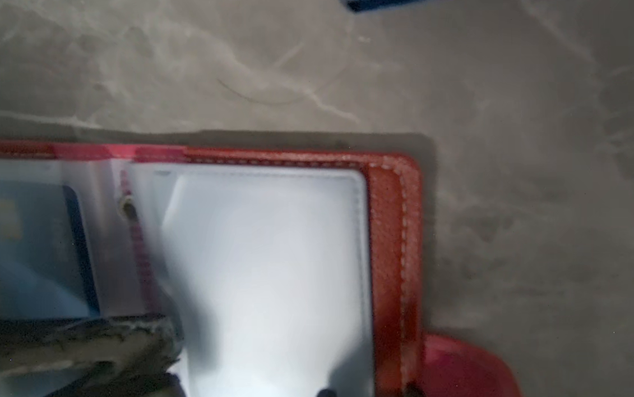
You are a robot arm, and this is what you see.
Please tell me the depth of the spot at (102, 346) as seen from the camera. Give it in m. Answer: 0.097 m
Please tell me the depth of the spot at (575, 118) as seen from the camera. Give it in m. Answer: 0.066 m
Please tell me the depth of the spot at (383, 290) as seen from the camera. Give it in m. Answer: 0.087 m
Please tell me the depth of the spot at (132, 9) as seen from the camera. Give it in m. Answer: 0.094 m
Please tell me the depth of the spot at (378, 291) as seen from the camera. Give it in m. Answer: 0.087 m
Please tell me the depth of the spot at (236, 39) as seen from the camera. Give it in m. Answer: 0.086 m
